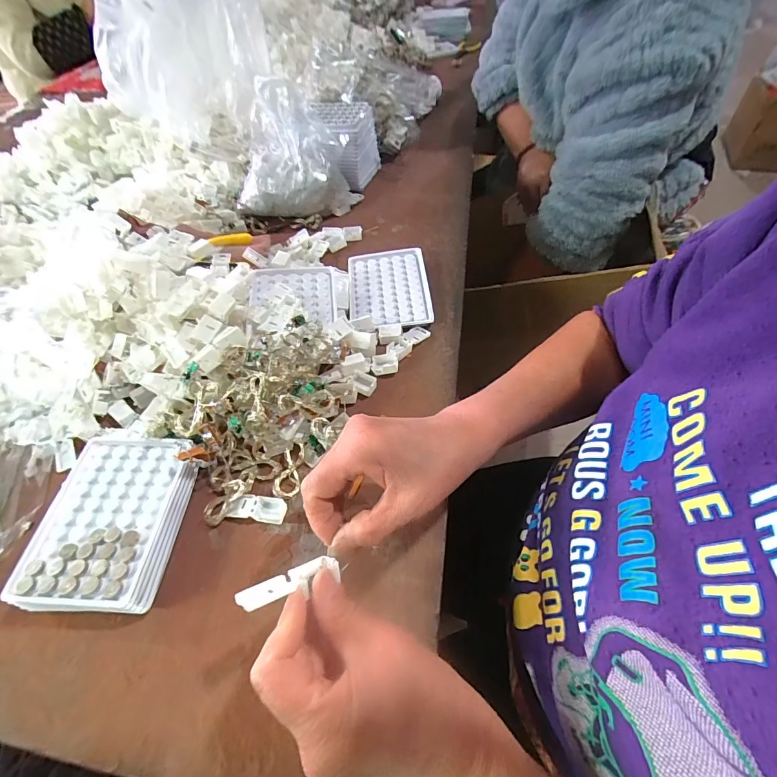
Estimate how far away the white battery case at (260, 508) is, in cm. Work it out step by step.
Edges: (232, 504), (286, 513)
Real span ≈ 4.6 cm
Span in the image = √((286 − 232)² + (513 − 504)²) = 55 px
Focal length ≈ 400 px
Depth = focal length × real span / span in the image = 400 × 4.6 / 55 = 33.5 cm
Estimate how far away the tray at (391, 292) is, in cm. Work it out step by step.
Edges: (349, 287), (429, 287)
Real span ≈ 9.5 cm
Span in the image = 429 − 349 = 80 px
Depth = focal length × real span / span in the image = 400 × 9.5 / 80 = 47.5 cm
